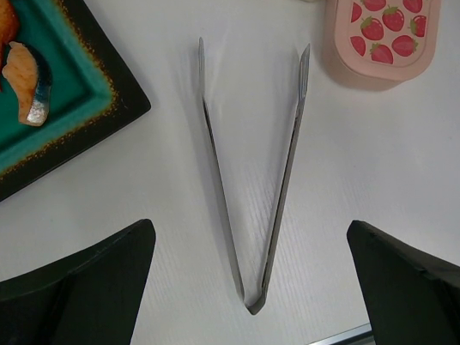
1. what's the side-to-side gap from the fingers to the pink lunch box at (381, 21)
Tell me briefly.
12.0cm right or so.
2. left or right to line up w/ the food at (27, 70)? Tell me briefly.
Left, as far as I can tell.
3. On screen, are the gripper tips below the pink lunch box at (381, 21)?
Yes.
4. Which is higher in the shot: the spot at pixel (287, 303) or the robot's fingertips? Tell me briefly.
In the shot, the robot's fingertips appear higher than the spot at pixel (287, 303).
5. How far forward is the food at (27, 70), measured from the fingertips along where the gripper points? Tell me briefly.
About 19.5cm, forward only.
